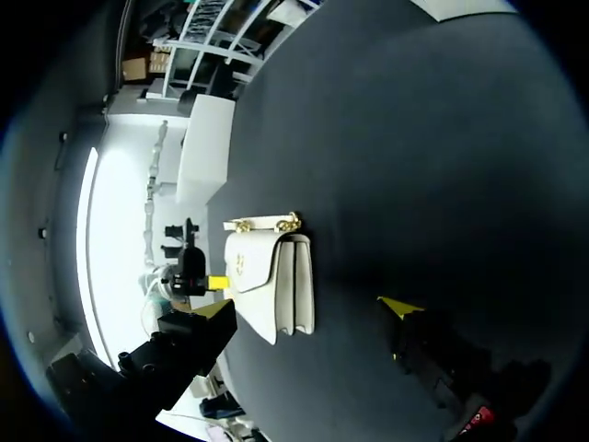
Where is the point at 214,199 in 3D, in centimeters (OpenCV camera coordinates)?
(-31.8, -10.3, 63.3)

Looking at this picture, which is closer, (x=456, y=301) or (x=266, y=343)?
(x=456, y=301)

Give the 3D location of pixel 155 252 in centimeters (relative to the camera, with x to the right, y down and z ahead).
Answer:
(-213.7, 35.0, 218.8)

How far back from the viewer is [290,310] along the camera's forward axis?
0.688ft

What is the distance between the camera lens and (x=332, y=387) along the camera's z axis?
0.195 metres

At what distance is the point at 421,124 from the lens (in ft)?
0.420

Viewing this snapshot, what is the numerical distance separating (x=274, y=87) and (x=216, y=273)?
1.929 ft

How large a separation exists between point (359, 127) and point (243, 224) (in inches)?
10.23

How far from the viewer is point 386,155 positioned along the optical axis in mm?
158

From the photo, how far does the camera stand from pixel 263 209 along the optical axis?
1.103ft

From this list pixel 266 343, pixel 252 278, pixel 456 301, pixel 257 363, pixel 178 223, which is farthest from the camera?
pixel 178 223

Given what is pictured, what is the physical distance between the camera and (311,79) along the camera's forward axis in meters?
0.240

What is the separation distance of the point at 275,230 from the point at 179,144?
3.352 m

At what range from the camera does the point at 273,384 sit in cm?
31.9

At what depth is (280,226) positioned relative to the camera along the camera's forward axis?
0.234m

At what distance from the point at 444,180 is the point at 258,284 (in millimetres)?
216

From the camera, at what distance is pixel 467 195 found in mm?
103

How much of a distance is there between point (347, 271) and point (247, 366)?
1.555 ft

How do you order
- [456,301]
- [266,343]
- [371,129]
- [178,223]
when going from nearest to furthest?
[456,301] < [371,129] < [266,343] < [178,223]

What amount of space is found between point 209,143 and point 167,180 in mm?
2669

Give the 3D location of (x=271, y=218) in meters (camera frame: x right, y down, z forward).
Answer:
(-0.054, -0.015, 0.306)

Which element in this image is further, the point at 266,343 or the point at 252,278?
the point at 266,343

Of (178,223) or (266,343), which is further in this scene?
(178,223)
